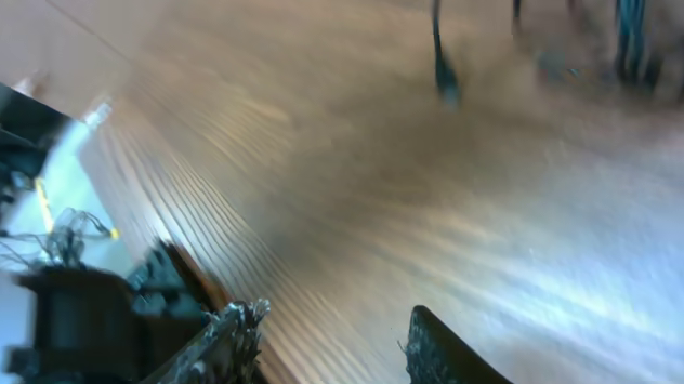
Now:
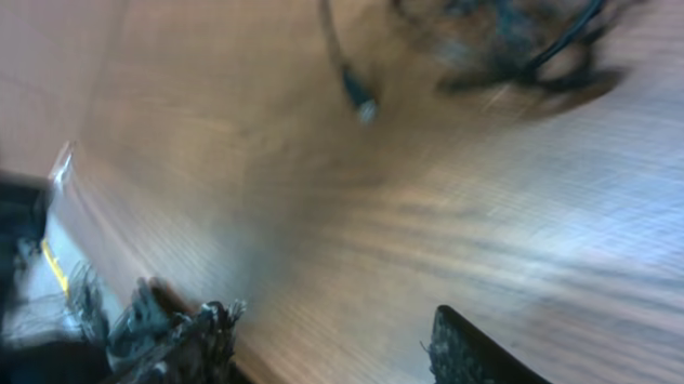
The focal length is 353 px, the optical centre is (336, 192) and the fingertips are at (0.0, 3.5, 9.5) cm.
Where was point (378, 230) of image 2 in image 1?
[411, 245]
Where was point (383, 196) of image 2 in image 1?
[423, 214]
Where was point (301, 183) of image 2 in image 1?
[342, 185]
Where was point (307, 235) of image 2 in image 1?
[338, 233]
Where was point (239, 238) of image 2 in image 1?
[266, 221]
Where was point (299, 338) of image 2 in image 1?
[311, 329]
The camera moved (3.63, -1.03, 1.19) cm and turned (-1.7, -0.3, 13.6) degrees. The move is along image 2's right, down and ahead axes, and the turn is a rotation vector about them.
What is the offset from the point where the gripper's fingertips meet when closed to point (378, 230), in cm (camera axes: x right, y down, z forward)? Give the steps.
In image 1: (411, 245)
Lens distortion: small
With the camera's turn undone = (411, 245) rotated by (1.7, 0.3, -13.6) degrees = (422, 215)
Disparity in x = 422 - 378 = 44 px
Pixels from centre = 422 - 336 = 86 px
Depth = (focal length · move right - pixels from centre · move ahead) / disparity = (353 · 3.63 - 86 · 1.19) / 44 = (1281.39 - 102.34) / 44 = 1179.05 / 44 = 26.8 cm
Right of the camera = (x - centre x) · depth / focal length = (378 - 336) · 26.8 / 353 = 3.2 cm
Down from the camera = (y - centre y) · depth / focal length = (230 - 192) · 26.8 / 353 = 2.9 cm
Offset = (right, down, depth) - fingertips = (3.2, 2.9, 26.8) - (0.0, 3.5, 9.5) = (3.2, -0.6, 17.3) cm
Is that point where the fingertips would close? no
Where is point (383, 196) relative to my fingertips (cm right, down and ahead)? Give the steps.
In image 1: (423, 214)
Lens distortion: small
With the camera's turn undone = (423, 214) rotated by (1.7, 0.3, -13.6) degrees = (426, 182)
Disparity in x = 426 - 383 = 43 px
Pixels from centre = 426 - 336 = 90 px
Depth = (focal length · move right - pixels from centre · move ahead) / disparity = (353 · 3.63 - 90 · 1.19) / 43 = (1281.39 - 107.1) / 43 = 1174.29 / 43 = 27.3 cm
Right of the camera = (x - centre x) · depth / focal length = (383 - 336) · 27.3 / 353 = 3.6 cm
Down from the camera = (y - centre y) · depth / focal length = (196 - 192) · 27.3 / 353 = 0.3 cm
Offset = (right, down, depth) - fingertips = (3.6, 0.3, 27.3) - (0.0, 3.5, 9.5) = (3.6, -3.2, 17.8) cm
Is that point where the fingertips would close? no
